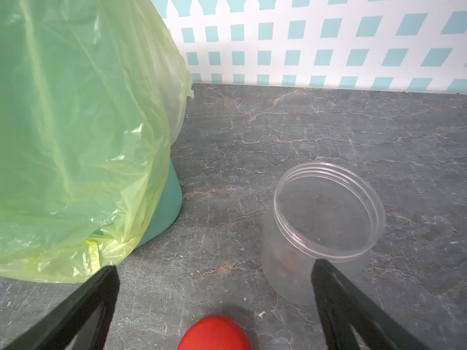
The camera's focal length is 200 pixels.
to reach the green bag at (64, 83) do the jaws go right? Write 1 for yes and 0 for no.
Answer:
0
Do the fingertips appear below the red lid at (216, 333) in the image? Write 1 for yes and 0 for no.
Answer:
0
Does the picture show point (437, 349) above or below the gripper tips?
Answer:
below
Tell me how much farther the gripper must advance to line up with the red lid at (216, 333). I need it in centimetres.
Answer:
3.1
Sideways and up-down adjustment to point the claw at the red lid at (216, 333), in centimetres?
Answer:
0.4 to the right, 10.9 down
